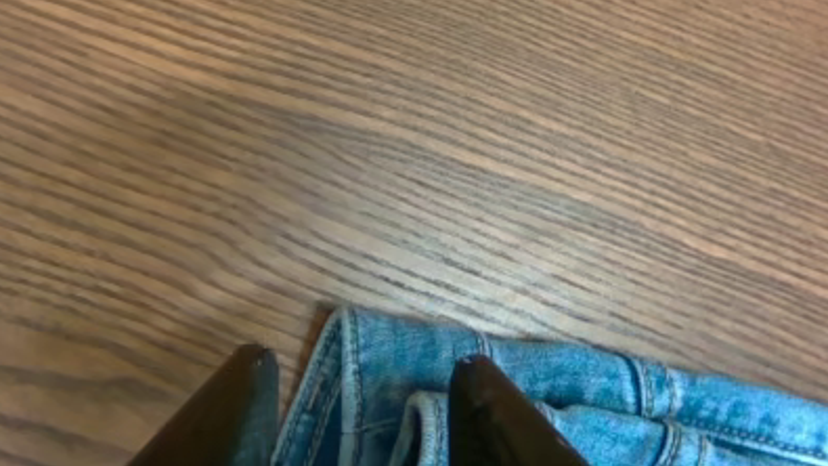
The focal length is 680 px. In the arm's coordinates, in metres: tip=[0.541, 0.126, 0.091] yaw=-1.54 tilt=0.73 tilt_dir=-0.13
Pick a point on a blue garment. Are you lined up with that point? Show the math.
Blue garment: at (705, 443)
Spot straight below the gripper: (317, 354)
Gap right in the picture: about 0.101 m
Gap up in the picture: about -0.022 m
Picture right, in the arm's axes = (cos(yaw), sin(yaw)) = (cos(-1.54), sin(-1.54)) = (0.031, -1.000)
Picture up, in the arm's axes = (-sin(yaw), cos(yaw)) = (1.000, 0.031)
Move = gap right * picture right + gap up * picture up = 0.101 * (0.031, -1.000) + (-0.022) * (1.000, 0.031) = (-0.019, -0.102) m
Target = tip + move = (0.541, 0.126) + (-0.019, -0.102) = (0.522, 0.024) m
Distance to move = sqrt((-0.019)^2 + (-0.102)^2) = 0.104 m
Lined up (within 0.02 m)? 0.104 >= 0.02, so no
